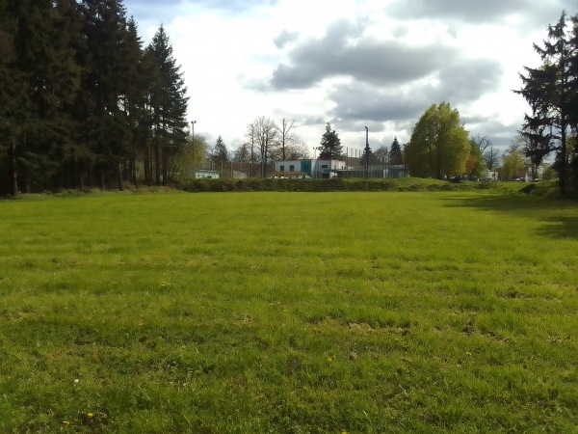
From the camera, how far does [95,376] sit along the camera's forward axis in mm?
4527

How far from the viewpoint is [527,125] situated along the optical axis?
38344 millimetres

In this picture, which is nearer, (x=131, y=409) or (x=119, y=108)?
(x=131, y=409)

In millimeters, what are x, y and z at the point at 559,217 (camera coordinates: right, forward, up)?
(11409, 19641, -20)

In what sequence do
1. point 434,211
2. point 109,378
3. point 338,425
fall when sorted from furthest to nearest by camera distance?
point 434,211 → point 109,378 → point 338,425

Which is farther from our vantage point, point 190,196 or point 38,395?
point 190,196

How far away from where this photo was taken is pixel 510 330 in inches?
224

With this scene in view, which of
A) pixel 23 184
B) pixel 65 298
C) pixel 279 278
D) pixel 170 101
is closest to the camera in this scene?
pixel 65 298

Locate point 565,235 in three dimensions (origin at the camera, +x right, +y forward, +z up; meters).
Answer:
(8.29, 13.92, -0.56)

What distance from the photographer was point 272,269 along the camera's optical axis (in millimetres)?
9281

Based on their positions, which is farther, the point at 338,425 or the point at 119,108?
the point at 119,108

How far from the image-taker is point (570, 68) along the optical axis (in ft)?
115

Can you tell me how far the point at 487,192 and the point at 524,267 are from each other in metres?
43.8

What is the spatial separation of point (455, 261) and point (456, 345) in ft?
16.8

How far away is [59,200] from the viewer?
33.6 meters

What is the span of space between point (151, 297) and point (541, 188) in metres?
42.4

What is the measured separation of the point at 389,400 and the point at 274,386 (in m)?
1.04

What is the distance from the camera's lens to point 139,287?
7840 millimetres

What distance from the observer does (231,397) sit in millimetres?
4078

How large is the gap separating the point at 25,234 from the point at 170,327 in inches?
426

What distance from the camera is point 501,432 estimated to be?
141 inches

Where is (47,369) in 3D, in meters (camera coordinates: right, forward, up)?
(-2.42, 4.67, -1.53)

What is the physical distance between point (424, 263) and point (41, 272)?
7745 mm
